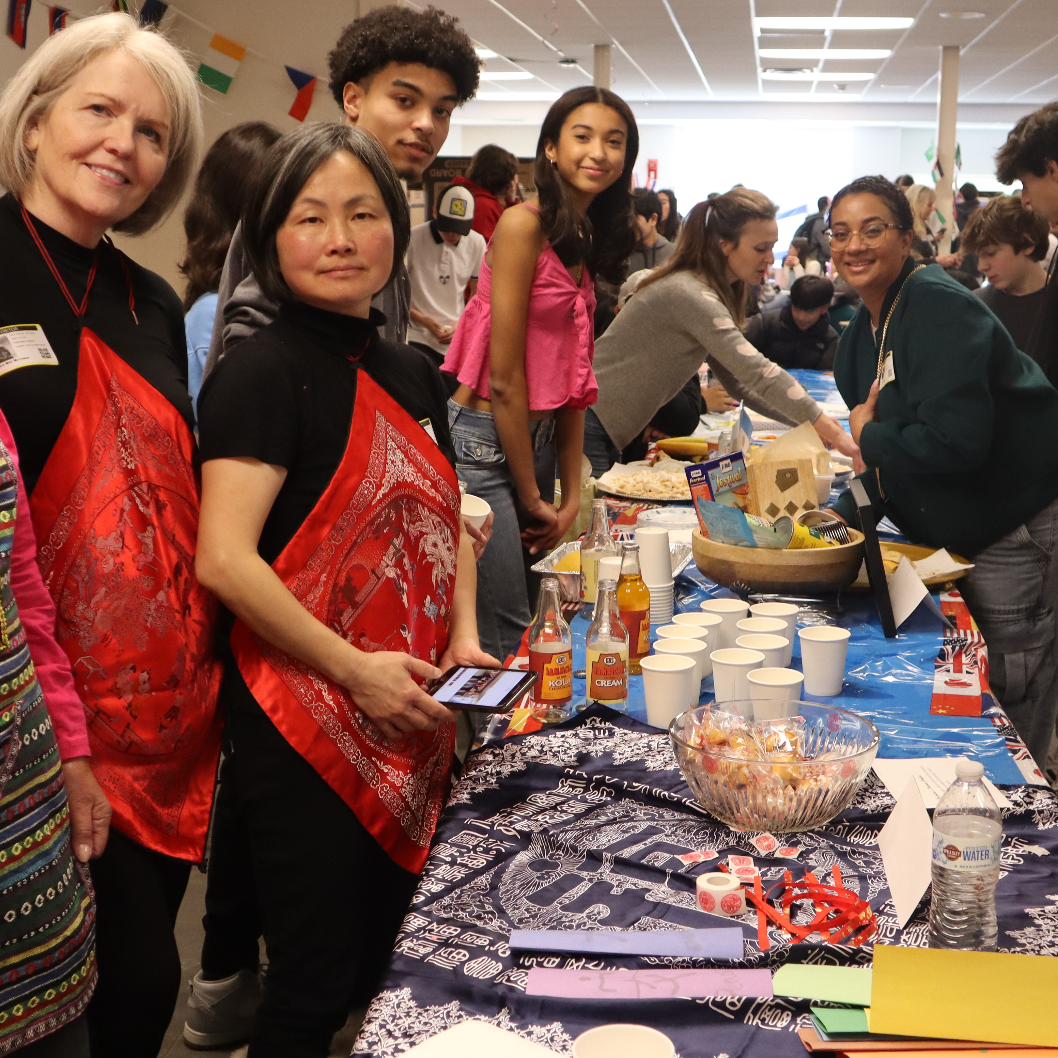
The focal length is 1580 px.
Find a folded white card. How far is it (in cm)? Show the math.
Location: (907, 852)
Edges: (902, 928), (911, 779)
Size in pixels = √((911 − 902)² + (928 − 779)²) = 149 px
Actual size ≈ 17.5 cm
Distance = focal length × actual size ÷ size in pixels = 1580 × 17.5 ÷ 149 = 185.6 cm
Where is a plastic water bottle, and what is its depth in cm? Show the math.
Location: (965, 864)
Edges: (963, 948), (967, 760)
Size in pixels = √((967 − 963)² + (948 − 760)²) = 188 px
Actual size ≈ 21.0 cm
Distance = focal length × actual size ÷ size in pixels = 1580 × 21.0 ÷ 188 = 176.5 cm
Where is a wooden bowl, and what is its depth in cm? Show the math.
Location: (780, 564)
Edges: (695, 562), (858, 568)
Size in pixels = √((858 − 695)² + (568 − 562)²) = 163 px
Actual size ≈ 28.1 cm
Distance = focal length × actual size ÷ size in pixels = 1580 × 28.1 ÷ 163 = 272.4 cm
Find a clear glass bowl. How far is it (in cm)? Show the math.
Location: (779, 781)
Edges: (681, 770), (872, 762)
Size in pixels = √((872 − 681)² + (770 − 762)²) = 191 px
Actual size ≈ 23.7 cm
Distance = focal length × actual size ÷ size in pixels = 1580 × 23.7 ÷ 191 = 196.1 cm
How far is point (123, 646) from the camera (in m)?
2.018
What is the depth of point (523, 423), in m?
3.102
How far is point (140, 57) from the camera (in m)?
2.101
